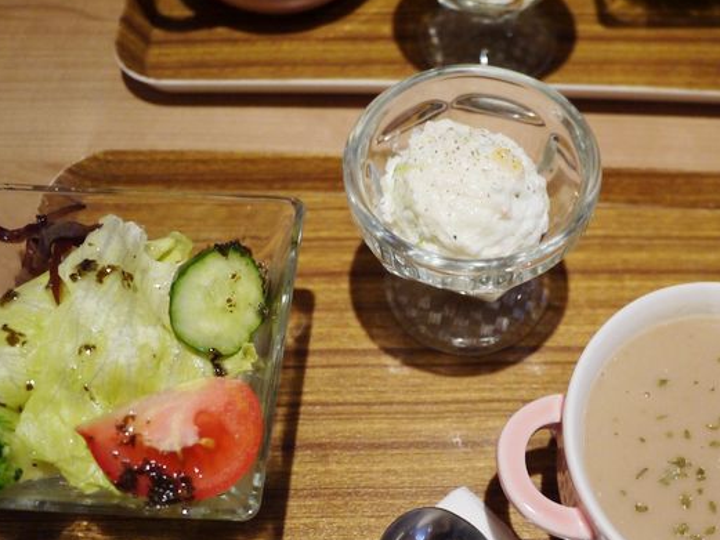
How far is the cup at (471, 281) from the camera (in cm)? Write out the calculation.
Opposite edges: (471, 65), (471, 354)
Actual size ~ 10.2 cm
Size in pixels = 354 - 65 = 289 px
Focal length ~ 890 px
Depth = focal length * actual size / size in pixels = 890 * 10.2 / 289 = 31.4 cm
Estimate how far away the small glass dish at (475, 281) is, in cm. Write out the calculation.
Opposite edges: (472, 64), (472, 353)
Actual size ~ 10.2 cm
Size in pixels = 353 - 64 = 289 px
Depth = focal length * actual size / size in pixels = 890 * 10.2 / 289 = 31.4 cm
